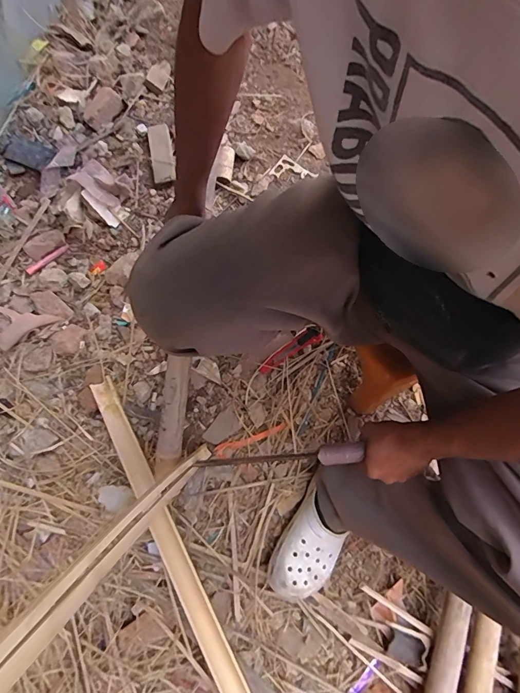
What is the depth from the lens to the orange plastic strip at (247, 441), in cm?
76.8
